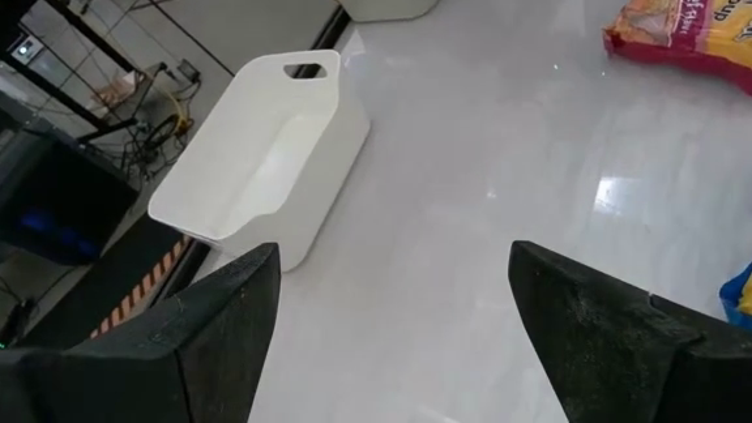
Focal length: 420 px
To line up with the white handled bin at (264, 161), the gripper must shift left.
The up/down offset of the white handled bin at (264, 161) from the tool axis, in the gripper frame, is 7.0 cm down.
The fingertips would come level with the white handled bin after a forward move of 34.8 cm.
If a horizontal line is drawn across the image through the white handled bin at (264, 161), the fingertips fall below it.
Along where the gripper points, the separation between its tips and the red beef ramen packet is 20.3 cm.
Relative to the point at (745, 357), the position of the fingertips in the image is higher.
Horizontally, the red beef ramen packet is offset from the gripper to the right.
